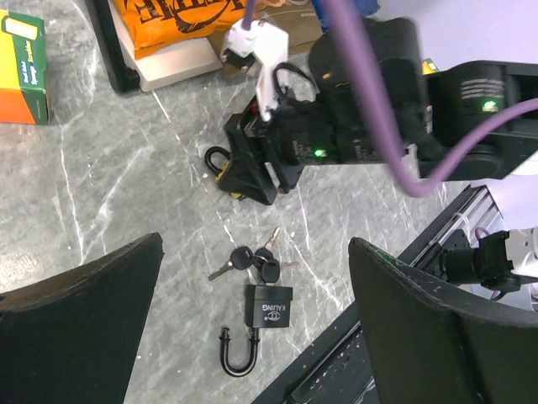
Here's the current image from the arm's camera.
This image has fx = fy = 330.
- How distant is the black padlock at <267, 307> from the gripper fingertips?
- ~25 centimeters.
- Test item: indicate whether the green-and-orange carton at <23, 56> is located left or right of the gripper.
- Left.
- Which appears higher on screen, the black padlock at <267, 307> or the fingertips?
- The fingertips.
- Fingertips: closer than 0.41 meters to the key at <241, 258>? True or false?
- True.
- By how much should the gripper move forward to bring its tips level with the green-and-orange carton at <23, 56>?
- ~18 centimeters.
